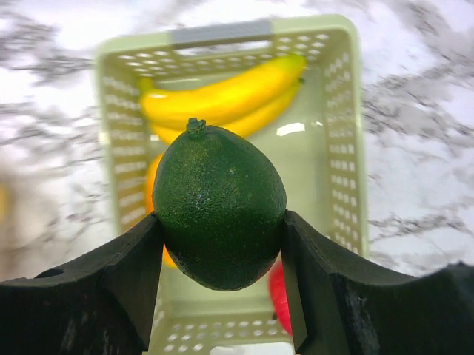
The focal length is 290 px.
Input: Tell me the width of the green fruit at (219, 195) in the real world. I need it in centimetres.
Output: 6.2
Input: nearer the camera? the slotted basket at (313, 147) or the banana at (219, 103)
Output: banana
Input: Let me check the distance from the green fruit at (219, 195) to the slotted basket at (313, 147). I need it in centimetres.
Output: 21.6
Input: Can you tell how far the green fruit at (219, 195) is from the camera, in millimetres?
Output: 114
